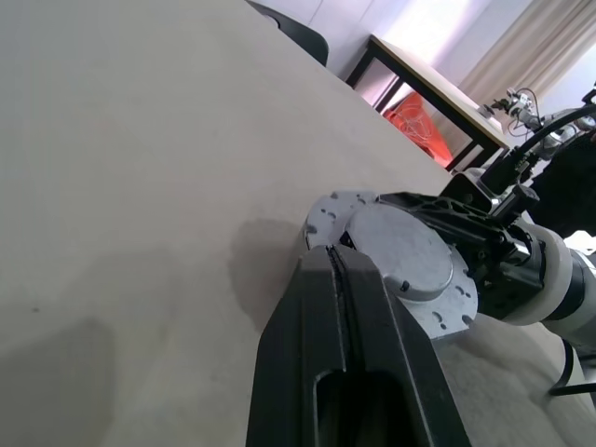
> I'm trying to tell which is farther from the camera, the lid at <399, 250> or point <164, 321>.
lid at <399, 250>
> Quick one: depth of point <393, 131>, in mm? Digits only.
543
> nearer the camera? point <553, 374> or point <156, 298>
point <156, 298>
> In terms of distance from the camera, does point <361, 296> exceed point <209, 222>?
no
> Compute the depth of point <491, 386> in camera coordinates. Give it in mm. Digits only.
230
> If you measured straight from point <553, 374> to the lid at <399, 250> with a ruler, what would you get, in mm? Digits only.
236
